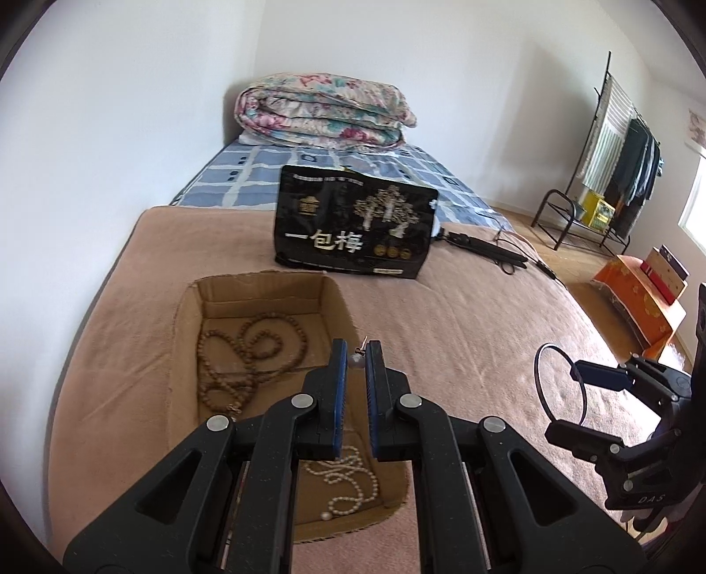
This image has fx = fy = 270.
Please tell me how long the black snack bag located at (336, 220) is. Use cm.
23.1

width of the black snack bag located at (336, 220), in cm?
14.6

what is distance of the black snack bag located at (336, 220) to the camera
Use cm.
38.2

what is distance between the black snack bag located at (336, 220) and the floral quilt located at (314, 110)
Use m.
0.796

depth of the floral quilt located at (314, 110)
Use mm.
918

